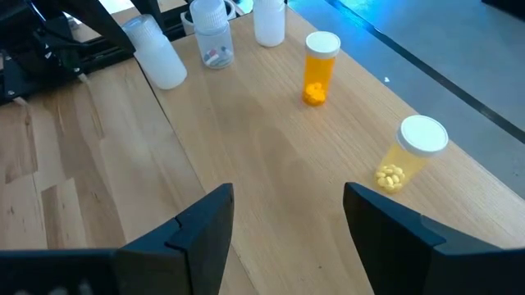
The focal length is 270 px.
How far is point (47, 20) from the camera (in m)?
0.535
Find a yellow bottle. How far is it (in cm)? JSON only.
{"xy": [422, 136], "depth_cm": 15.1}
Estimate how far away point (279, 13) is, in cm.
26.9
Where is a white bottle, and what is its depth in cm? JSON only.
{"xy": [156, 54], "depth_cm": 23.8}
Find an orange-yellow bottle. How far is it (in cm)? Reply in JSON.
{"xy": [323, 42], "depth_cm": 20.2}
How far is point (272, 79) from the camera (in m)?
0.267
